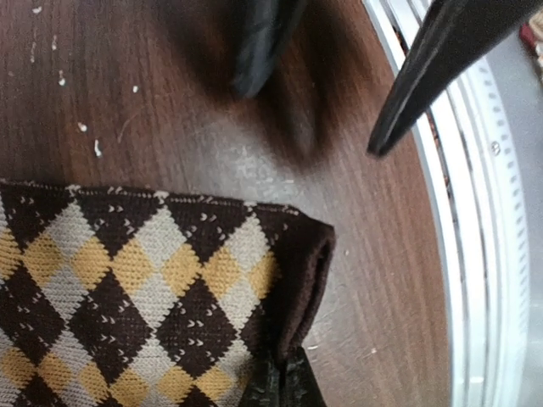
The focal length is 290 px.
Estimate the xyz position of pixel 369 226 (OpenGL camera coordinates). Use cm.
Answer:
(3.8, -0.6, -11.5)

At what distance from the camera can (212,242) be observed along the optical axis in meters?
0.089

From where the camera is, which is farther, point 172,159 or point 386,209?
point 386,209

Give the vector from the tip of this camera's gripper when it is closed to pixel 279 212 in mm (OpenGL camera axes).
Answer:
(-1, 53, -5)

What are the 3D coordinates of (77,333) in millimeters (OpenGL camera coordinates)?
(-64, -39, -70)

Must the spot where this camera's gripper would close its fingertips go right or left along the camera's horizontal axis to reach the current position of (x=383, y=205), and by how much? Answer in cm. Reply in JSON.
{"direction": "right", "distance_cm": 4.5}

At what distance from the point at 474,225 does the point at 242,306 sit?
0.147m

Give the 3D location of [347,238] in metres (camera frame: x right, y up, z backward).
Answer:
(0.027, -0.011, -0.111)

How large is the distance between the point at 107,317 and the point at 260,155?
75mm

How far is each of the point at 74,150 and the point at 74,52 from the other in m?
0.037

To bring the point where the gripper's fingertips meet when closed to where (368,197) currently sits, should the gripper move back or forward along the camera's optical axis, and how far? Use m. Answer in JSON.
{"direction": "forward", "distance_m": 0.023}

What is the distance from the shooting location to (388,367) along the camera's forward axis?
11.9 centimetres

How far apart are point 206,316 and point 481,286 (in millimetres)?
171

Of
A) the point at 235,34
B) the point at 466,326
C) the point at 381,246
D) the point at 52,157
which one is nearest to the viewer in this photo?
the point at 52,157

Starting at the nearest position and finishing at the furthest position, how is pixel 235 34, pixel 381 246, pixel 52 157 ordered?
pixel 52 157 < pixel 235 34 < pixel 381 246

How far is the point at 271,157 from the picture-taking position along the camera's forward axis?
3.92 inches

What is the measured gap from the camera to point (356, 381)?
11.2 cm

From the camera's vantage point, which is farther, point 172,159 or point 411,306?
point 411,306

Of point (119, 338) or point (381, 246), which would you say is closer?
point (119, 338)

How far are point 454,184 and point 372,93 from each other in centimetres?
7.2

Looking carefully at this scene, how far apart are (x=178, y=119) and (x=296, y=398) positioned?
0.298ft

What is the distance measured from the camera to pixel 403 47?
131 millimetres

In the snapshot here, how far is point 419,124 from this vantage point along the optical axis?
0.132m

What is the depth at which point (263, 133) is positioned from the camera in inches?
3.89

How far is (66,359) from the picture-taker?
67mm

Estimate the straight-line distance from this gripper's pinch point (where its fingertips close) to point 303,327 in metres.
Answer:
0.015

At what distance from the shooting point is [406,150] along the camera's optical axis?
126mm
